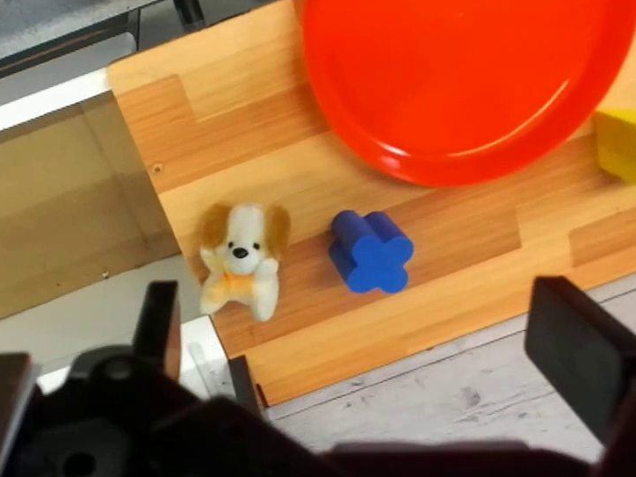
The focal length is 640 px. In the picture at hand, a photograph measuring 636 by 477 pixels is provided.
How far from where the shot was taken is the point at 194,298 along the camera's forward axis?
40.5 centimetres

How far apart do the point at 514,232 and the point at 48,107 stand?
0.283m

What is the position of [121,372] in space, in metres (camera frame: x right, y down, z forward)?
(-0.034, 0.023, 0.109)

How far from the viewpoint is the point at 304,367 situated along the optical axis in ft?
1.369

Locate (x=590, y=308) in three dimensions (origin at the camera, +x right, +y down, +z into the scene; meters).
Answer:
(0.058, 0.015, 0.146)

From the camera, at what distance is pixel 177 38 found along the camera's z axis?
32.7 centimetres

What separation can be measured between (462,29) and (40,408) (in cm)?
30.7

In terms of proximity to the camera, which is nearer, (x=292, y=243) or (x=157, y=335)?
(x=157, y=335)

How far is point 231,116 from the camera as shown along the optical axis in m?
0.347

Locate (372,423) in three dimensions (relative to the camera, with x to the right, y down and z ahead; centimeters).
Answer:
(3.1, 11.0, 38.9)

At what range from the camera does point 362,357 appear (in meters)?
0.424

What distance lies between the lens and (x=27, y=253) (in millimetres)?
438

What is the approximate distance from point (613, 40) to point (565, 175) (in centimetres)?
8.1

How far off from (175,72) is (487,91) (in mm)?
170

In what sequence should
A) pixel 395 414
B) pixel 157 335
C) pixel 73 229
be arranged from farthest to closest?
pixel 73 229 → pixel 395 414 → pixel 157 335

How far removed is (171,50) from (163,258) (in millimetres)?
178

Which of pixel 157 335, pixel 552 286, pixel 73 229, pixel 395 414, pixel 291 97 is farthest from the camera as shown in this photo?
pixel 73 229

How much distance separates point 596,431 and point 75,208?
0.375 m

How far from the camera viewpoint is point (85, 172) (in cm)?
42.4

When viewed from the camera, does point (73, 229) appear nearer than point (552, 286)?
No

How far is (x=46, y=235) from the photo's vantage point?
0.436 metres

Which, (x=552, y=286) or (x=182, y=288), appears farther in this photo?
(x=182, y=288)

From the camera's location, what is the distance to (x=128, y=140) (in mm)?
422
